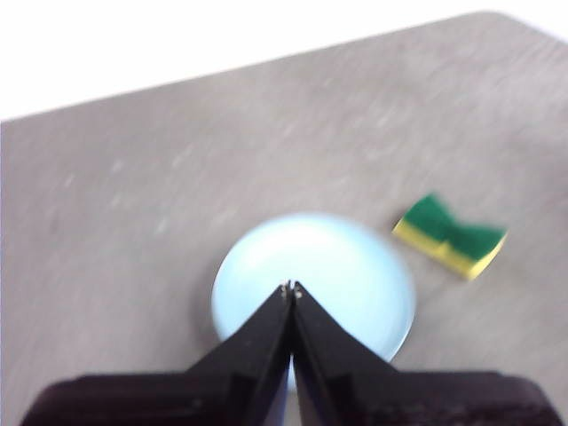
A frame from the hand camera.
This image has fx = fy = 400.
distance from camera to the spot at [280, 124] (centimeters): 65
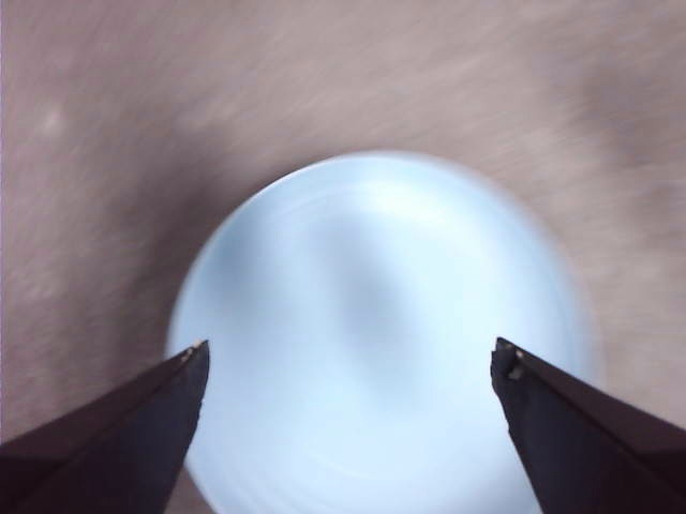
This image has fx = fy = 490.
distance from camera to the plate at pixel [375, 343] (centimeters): 25
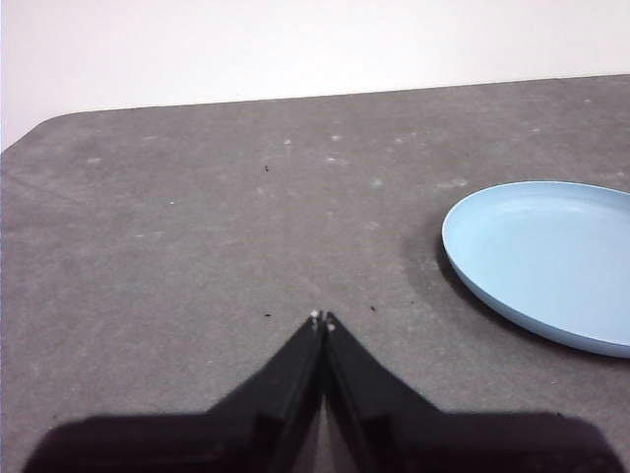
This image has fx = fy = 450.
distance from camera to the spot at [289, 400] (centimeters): 8
